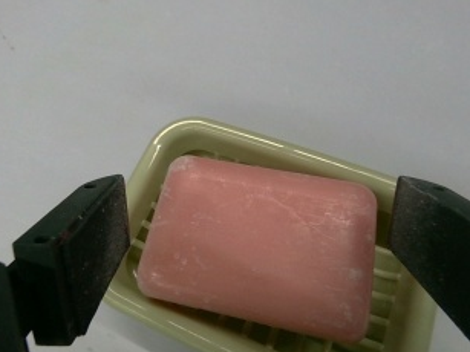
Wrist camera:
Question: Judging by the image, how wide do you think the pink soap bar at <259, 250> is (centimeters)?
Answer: 5

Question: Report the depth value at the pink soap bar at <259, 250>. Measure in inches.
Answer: 4

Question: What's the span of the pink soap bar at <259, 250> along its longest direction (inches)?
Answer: 3

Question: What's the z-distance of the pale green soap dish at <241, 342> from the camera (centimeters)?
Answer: 11

